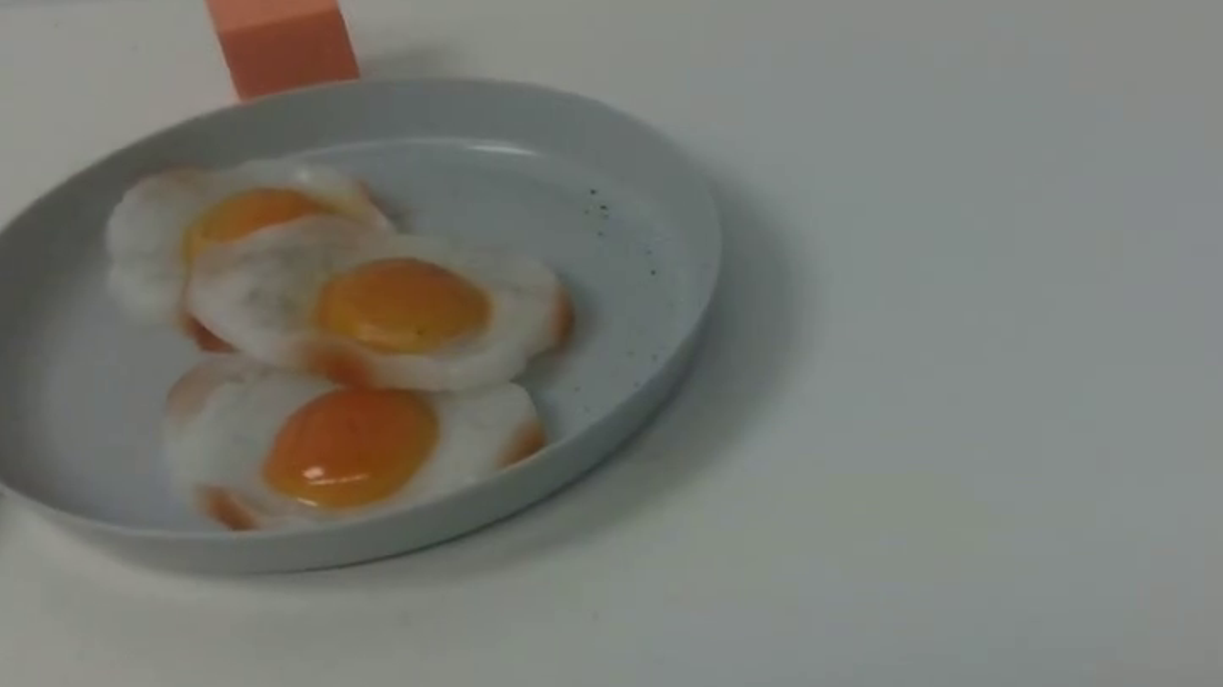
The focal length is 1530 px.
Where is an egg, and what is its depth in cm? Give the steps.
Position in the image: (366, 307)
Edges: (194, 273), (564, 342)
Span in pixels = sqrt((564 - 194)^2 + (342 - 273)^2) = 376 px
Actual span ≈ 9.1 cm
Distance from the camera = focal length * actual span / span in pixels = 1530 * 9.1 / 376 = 37.0 cm
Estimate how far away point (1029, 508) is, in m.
0.34
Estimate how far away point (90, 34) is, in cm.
50.7
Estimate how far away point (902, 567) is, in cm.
32.5
